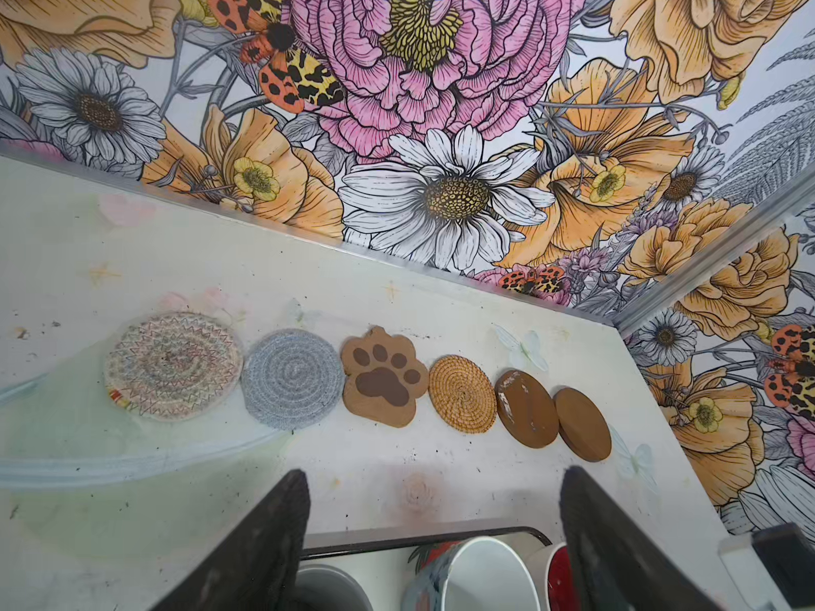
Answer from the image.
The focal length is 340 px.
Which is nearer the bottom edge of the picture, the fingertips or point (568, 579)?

point (568, 579)

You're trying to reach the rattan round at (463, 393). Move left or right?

right

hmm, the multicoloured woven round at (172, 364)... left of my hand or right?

left

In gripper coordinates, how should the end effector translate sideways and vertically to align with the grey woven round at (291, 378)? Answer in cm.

15.4 cm left; 15.5 cm down

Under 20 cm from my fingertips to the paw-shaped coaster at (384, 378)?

no

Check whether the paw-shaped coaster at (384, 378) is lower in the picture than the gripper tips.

no

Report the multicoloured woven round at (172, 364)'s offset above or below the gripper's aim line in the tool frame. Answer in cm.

11.4 cm down

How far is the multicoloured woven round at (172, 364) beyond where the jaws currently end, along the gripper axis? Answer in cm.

20.5 cm

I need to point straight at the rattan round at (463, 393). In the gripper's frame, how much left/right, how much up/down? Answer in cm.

4.0 cm right; 23.8 cm down

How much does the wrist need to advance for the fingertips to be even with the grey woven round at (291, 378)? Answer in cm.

23.5 cm

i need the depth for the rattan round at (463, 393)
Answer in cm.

47.2 cm

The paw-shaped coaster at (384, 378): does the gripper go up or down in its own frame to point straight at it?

down

